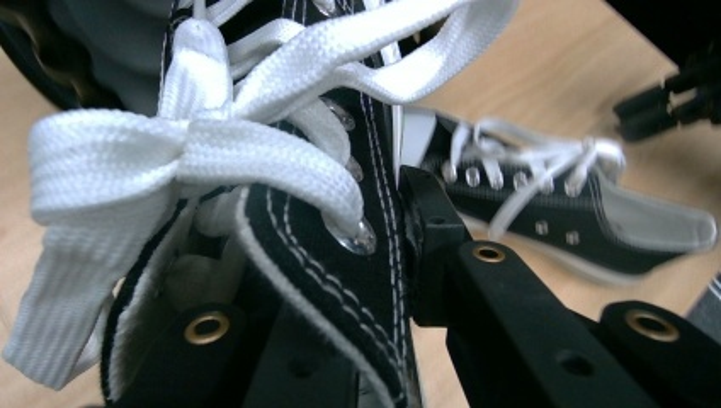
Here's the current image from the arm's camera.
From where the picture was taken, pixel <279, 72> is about 7.5 centimeters away.
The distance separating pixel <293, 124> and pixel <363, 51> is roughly 2.3 centimeters.
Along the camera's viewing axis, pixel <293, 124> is 8.5 centimeters out.
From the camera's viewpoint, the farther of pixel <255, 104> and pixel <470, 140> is pixel <470, 140>.
